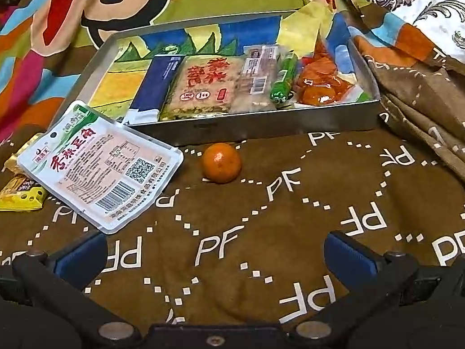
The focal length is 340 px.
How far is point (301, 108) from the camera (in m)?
0.29
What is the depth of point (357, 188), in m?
0.23
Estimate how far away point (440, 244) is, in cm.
15.6
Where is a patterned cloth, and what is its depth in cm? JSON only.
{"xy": [453, 176], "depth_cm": 19.6}
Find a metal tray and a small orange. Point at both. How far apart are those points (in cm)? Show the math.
Metal tray: at (345, 115), depth ~ 29.6 cm
Small orange: at (220, 158), depth ~ 28.2 cm
Difference in the image plane ~ 12.3 cm
Depth difference = 29.6 - 28.2 = 1.4 cm
Straight-line distance = sqrt(difference in the image plane**2 + depth difference**2) = sqrt(12.3**2 + 1.4**2) = 12.4 cm
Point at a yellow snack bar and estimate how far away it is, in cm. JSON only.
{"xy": [23, 194], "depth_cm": 27.2}
